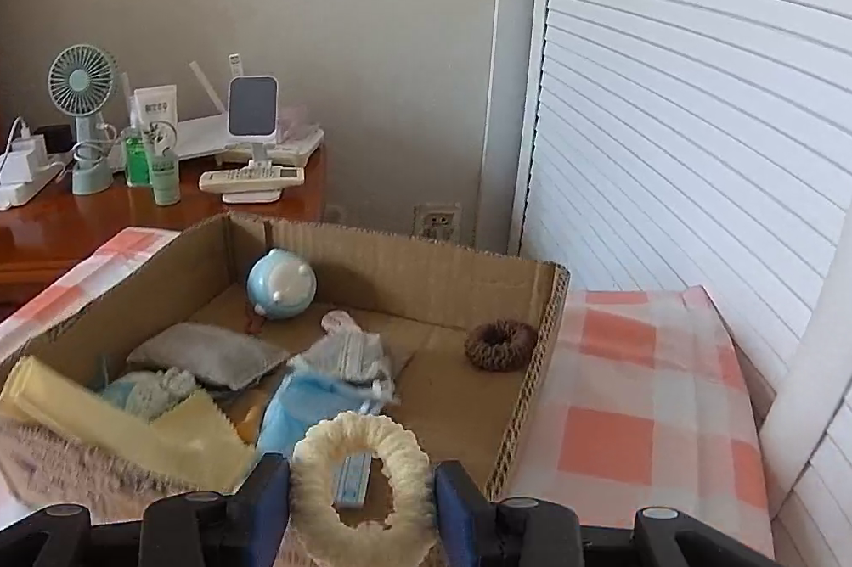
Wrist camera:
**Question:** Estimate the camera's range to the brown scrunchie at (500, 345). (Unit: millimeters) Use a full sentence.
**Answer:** The range from the camera to the brown scrunchie at (500, 345) is 405 mm.

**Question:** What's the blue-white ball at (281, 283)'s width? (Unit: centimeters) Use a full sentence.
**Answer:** The blue-white ball at (281, 283) has a width of 4.6 cm.

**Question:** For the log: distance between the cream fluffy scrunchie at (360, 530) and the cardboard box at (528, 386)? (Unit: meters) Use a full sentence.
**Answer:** The actual distance between the cream fluffy scrunchie at (360, 530) and the cardboard box at (528, 386) is close to 0.158 m.

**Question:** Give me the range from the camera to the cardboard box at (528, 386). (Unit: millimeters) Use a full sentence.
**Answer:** The depth of the cardboard box at (528, 386) is 279 mm.

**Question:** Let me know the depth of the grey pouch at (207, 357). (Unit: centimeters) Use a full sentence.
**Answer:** The depth of the grey pouch at (207, 357) is 35.8 cm.

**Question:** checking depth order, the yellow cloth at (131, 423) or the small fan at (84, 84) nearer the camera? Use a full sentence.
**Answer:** Looking at the yellow cloth at (131, 423) and the small fan at (84, 84), the camera sits closer to the yellow cloth.

